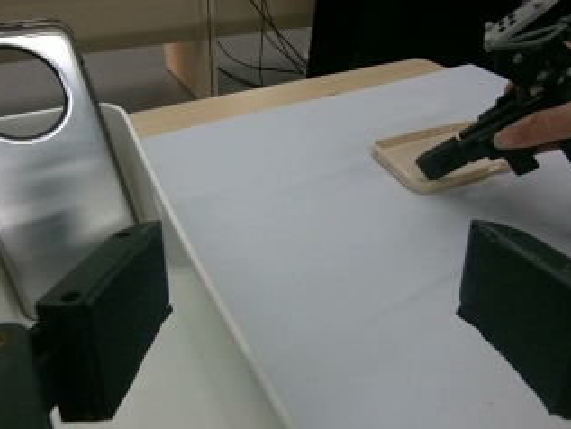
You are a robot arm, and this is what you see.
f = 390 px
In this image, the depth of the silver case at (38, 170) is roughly 22.9 cm.
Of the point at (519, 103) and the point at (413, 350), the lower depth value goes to the point at (413, 350).
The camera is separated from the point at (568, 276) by 7.0 cm.
